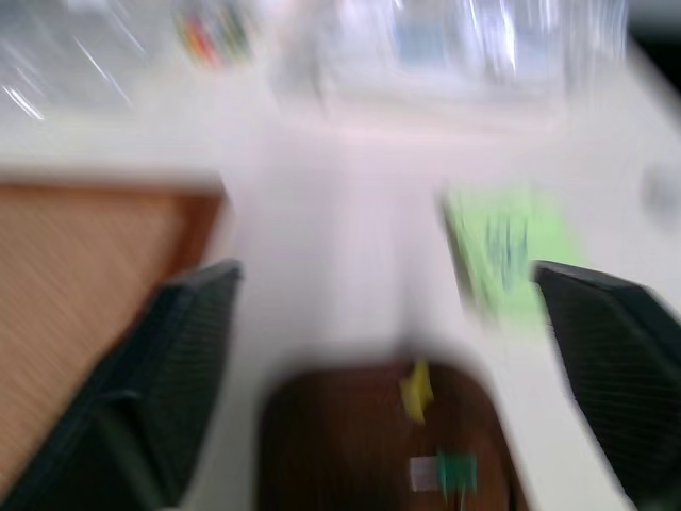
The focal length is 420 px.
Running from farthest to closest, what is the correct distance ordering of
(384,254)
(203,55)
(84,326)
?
(203,55) > (384,254) > (84,326)

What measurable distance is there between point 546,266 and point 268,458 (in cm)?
11.3

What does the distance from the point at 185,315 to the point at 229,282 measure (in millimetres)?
23

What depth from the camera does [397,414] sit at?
156mm

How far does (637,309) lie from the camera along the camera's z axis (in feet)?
0.22

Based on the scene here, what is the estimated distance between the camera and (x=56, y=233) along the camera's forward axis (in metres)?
0.22

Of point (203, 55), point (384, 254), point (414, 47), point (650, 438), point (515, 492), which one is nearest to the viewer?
point (650, 438)

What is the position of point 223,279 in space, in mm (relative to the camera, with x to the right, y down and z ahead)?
(-23, 5, 88)

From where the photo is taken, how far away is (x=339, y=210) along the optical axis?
0.24 metres

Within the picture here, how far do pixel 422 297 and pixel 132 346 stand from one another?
0.520 ft

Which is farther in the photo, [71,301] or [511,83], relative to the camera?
[511,83]

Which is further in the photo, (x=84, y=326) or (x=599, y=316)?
(x=84, y=326)

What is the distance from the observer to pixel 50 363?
0.563 ft

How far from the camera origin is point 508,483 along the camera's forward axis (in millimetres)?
143

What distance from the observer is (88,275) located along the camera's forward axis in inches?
7.92

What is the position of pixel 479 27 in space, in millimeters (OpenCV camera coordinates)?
(103, -163, 295)

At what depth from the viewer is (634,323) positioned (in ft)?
0.22

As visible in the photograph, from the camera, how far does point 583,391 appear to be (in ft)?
0.26

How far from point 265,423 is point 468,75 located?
283mm

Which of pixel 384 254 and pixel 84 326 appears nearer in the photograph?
pixel 84 326

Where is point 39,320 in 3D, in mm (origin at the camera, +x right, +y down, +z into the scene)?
(-132, 30, 184)

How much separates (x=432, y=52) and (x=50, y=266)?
11.01 inches
